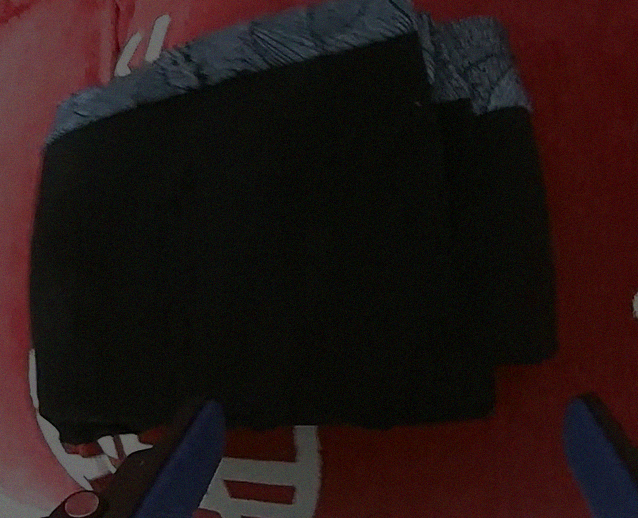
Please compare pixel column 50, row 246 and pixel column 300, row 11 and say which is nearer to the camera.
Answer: pixel column 300, row 11
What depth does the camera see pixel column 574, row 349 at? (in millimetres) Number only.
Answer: 219
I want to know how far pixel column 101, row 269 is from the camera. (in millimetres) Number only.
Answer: 244
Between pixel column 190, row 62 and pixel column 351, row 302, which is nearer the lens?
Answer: pixel column 351, row 302
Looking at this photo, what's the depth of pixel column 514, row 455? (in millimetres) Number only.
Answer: 228
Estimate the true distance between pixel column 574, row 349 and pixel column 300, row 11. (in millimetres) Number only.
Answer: 211
